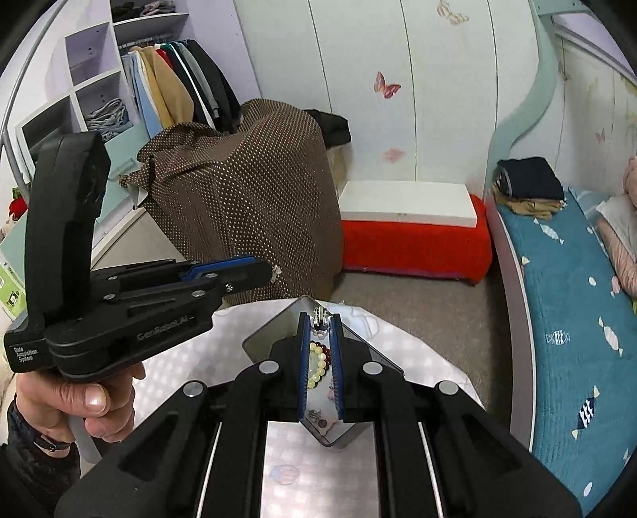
**Question:** Looking at this photo, would you say point (x=174, y=146) is nearer to the camera than point (x=418, y=165)?
(1) No
(2) Yes
**Answer:** 2

**Question:** What is the true 3D distance from point (x=454, y=312) to point (x=355, y=199)?
(1) 48.4 inches
(2) 27.8 inches
**Answer:** 2

**Question:** How far into the scene is point (x=454, y=312), counting from the camera?
(1) 39.3 inches
(2) 22.1 inches
**Answer:** 1

